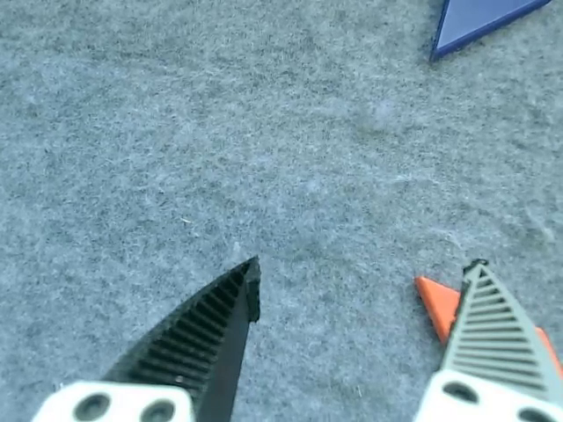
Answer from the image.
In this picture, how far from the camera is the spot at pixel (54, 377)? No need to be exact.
16 centimetres
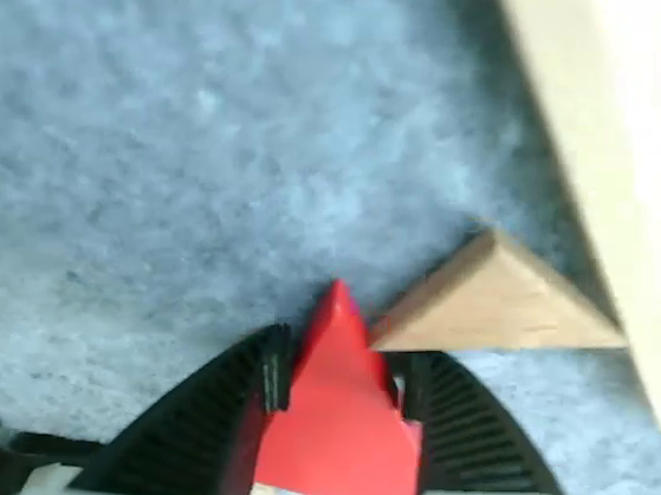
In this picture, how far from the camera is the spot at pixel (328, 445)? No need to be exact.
14 centimetres
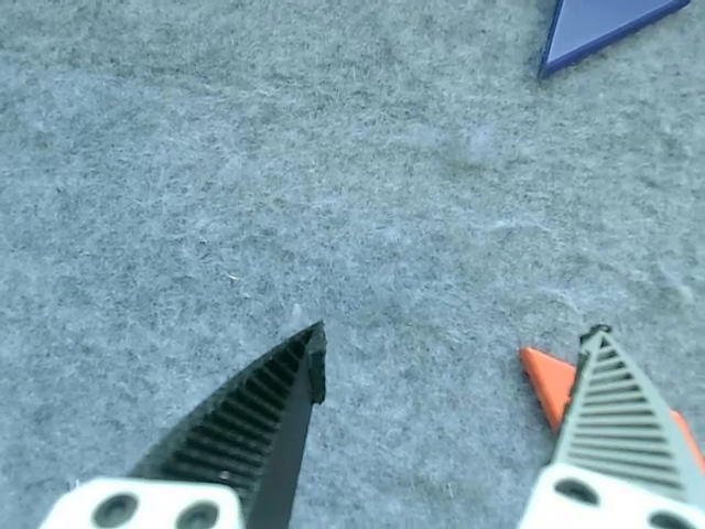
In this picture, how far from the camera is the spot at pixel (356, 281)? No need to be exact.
17 centimetres
